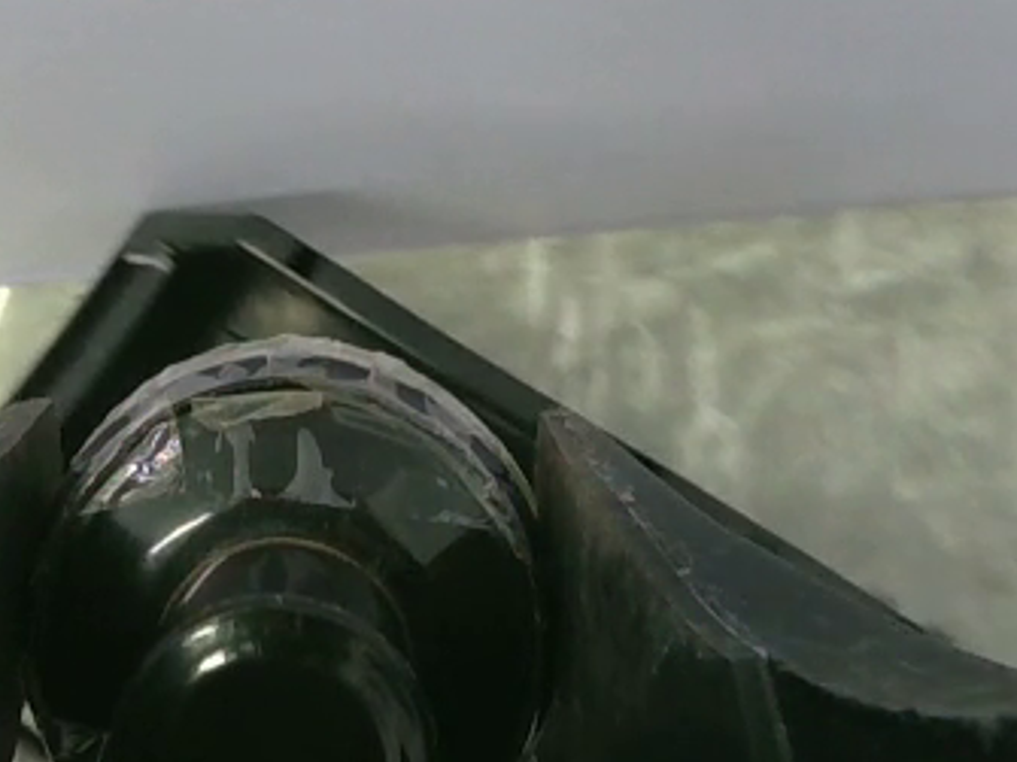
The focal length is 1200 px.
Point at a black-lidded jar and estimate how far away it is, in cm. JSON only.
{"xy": [289, 636], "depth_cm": 9.7}
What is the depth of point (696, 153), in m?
0.328
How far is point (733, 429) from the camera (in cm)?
34.6
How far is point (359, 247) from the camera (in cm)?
36.0
